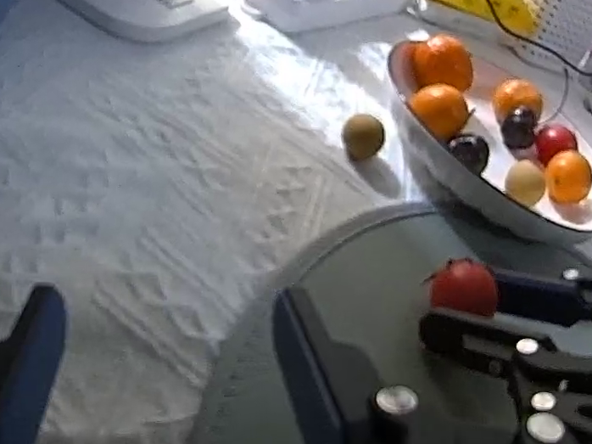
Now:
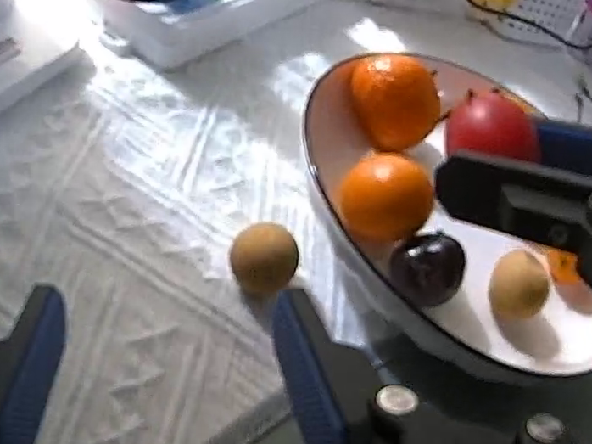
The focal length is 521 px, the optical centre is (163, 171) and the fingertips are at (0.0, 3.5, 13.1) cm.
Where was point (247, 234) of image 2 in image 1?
[355, 117]
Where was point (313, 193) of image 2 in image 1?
[393, 103]
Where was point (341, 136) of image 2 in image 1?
[407, 83]
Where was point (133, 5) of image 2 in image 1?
out of view
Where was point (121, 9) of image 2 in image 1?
out of view
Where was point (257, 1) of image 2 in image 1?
[350, 0]
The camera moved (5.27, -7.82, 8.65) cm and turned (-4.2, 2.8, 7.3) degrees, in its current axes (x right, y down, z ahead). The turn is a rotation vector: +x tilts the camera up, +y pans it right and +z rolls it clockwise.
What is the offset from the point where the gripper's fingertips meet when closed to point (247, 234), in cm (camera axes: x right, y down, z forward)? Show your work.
Match in image 1: (355, 117)
Lens distortion: small
With the camera's turn undone = (355, 117) rotated by (4.2, -2.8, -7.3) degrees = (318, 57)
Shift in y = 57 - 234 = -177 px
Pixels from centre = 57 - 171 = -114 px
Depth = (focal length * move down - pixels from centre * move ahead) / shift = (521 * (-7.82) - (-114) * 8.65) / (-177) = (-4074.22 - (-986.1)) / (-177) = -3088.12 / (-177) = 17.4 cm
Right of the camera = (x - centre x) * depth / focal length = (247 - 163) * 17.4 / 521 = 2.8 cm
Down from the camera = (y - centre y) * depth / focal length = (234 - 171) * 17.4 / 521 = 2.1 cm
From the fingertips = (right, down, depth) - fingertips = (2.8, 2.1, 17.4) - (0.0, 3.5, 13.1) = (2.8, -1.4, 4.3) cm
Between the fingers? no
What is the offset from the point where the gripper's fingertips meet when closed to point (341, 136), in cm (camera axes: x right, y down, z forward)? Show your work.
Match in image 1: (407, 83)
Lens distortion: too large to triangulate
Depth by eye ≈ 20.8 cm
Right of the camera ≈ 7.4 cm
Down from the camera ≈ -1.5 cm
From the fingertips = (right, down, depth) - fingertips = (7.4, -1.5, 20.8) - (0.0, 3.5, 13.1) = (7.4, -5.0, 7.7) cm
Between the fingers? no
